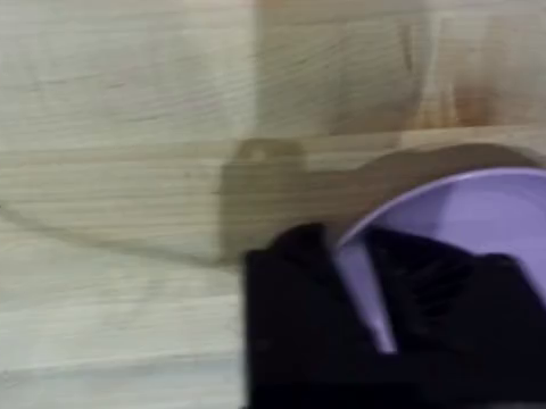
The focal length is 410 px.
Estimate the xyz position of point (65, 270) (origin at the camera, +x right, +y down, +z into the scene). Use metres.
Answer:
(-0.106, 0.034, 0.206)

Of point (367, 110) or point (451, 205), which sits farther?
point (451, 205)

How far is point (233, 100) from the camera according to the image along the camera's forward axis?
0.174m

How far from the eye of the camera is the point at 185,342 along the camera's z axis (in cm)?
24.0

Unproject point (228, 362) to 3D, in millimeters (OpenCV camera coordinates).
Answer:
(-28, 97, 252)

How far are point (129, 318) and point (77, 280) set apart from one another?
3.6cm

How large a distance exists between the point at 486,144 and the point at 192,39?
0.141 metres

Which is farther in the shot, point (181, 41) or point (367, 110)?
point (367, 110)

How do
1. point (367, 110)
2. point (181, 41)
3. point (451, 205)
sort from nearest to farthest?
point (181, 41) < point (367, 110) < point (451, 205)

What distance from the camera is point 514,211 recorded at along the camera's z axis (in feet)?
0.685

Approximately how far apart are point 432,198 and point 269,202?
8.1 centimetres

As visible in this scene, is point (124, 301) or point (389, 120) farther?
point (124, 301)

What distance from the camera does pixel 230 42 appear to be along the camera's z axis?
0.534ft

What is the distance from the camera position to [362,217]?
8.09 inches

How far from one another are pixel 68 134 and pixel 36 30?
0.135 feet

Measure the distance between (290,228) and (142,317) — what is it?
9.8 cm

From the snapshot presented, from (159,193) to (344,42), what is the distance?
0.103 metres

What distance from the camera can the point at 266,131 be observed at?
0.598 ft

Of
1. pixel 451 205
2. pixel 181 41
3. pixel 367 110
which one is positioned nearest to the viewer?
pixel 181 41

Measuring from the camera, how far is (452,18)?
6.64 inches

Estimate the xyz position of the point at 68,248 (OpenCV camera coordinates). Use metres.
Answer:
(-0.101, 0.022, 0.200)

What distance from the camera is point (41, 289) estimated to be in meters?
0.210

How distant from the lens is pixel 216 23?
0.159 metres
